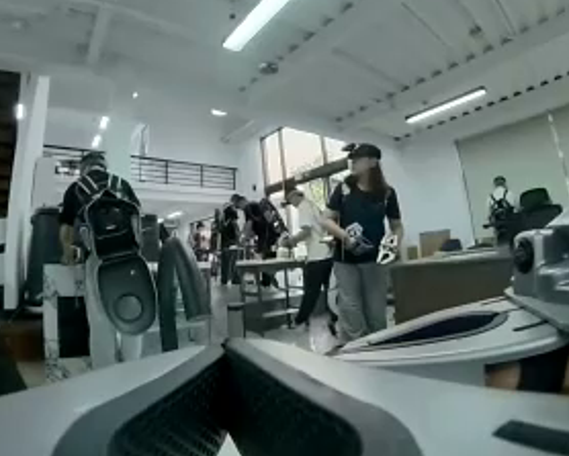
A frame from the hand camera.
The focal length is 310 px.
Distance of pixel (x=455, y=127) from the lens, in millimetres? 5078 millimetres
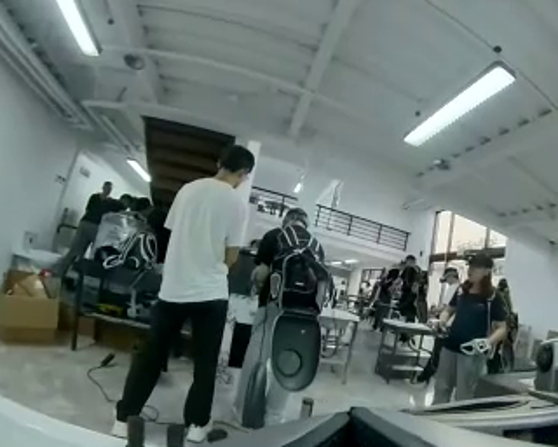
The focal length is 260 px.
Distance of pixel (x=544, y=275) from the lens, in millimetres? 3460 millimetres
